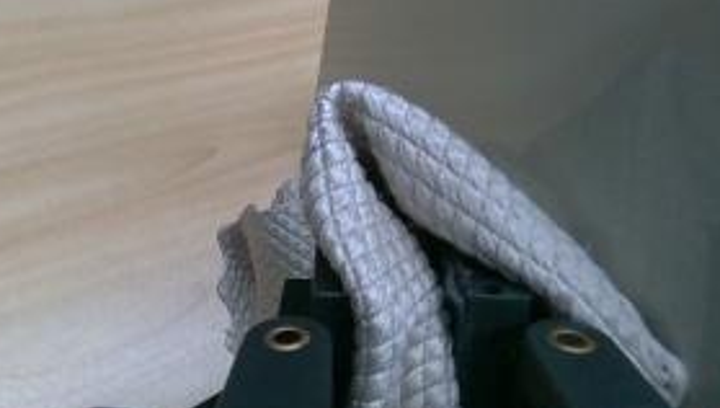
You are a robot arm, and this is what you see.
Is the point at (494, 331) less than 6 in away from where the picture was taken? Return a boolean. True
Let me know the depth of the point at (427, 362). 3.2 in.
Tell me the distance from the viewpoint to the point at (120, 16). 11.1 in.
